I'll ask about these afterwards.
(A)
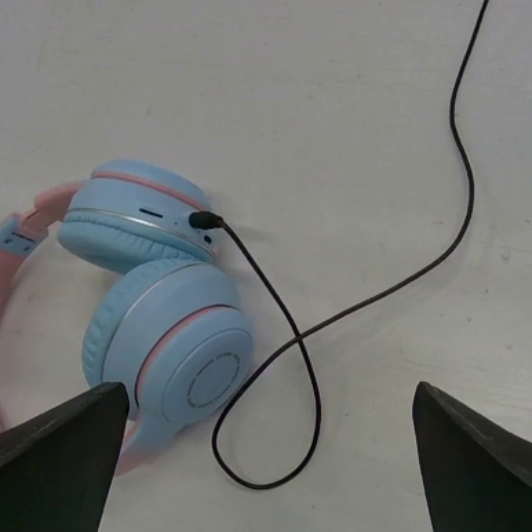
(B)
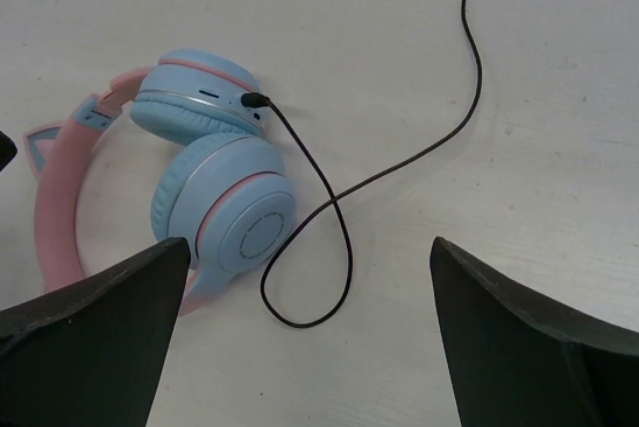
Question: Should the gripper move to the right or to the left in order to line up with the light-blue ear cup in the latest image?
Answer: left

